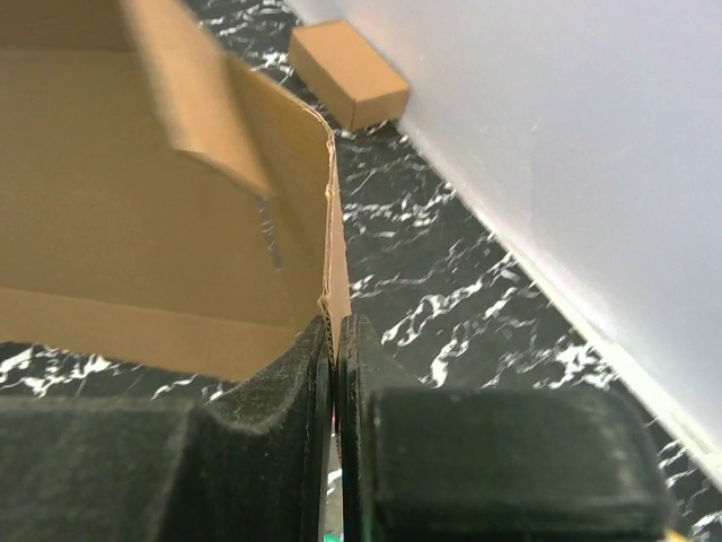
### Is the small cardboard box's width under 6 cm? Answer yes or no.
No.

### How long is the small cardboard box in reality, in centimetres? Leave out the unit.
19.1

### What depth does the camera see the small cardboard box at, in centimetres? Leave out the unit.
61.5

